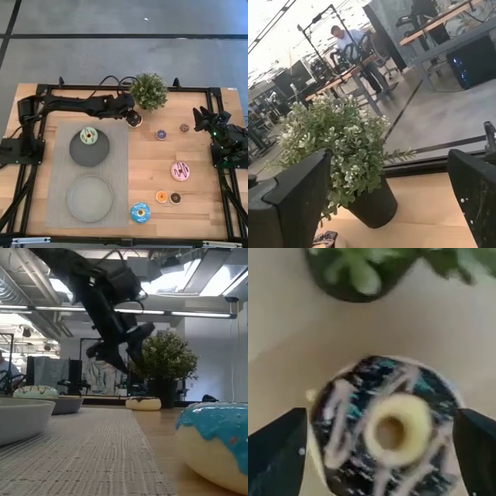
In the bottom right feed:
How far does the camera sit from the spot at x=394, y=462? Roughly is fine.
Roughly 16 cm.
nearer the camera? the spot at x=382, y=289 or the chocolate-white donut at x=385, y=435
Pretty sure it's the chocolate-white donut at x=385, y=435.
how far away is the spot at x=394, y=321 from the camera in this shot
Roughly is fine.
Looks like 22 cm.
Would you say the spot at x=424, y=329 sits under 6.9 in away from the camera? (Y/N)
N
